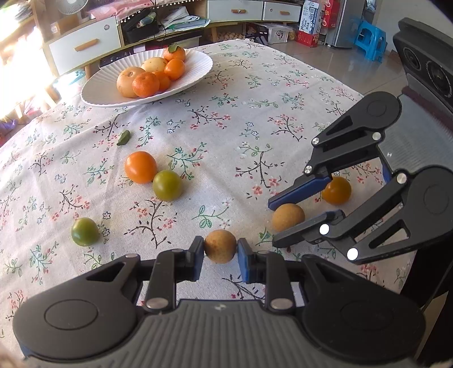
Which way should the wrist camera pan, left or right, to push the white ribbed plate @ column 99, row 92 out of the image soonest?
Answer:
Right
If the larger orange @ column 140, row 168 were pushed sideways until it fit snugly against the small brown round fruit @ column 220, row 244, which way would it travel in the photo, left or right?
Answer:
Right
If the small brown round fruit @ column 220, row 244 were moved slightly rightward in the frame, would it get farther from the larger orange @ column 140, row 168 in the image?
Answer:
Yes
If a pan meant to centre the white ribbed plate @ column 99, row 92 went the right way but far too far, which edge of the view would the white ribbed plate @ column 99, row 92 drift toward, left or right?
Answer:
Right
